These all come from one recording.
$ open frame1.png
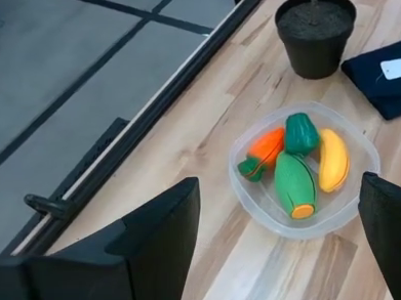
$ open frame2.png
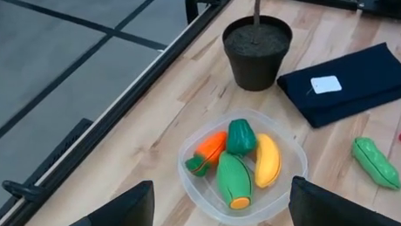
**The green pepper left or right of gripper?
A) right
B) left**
A

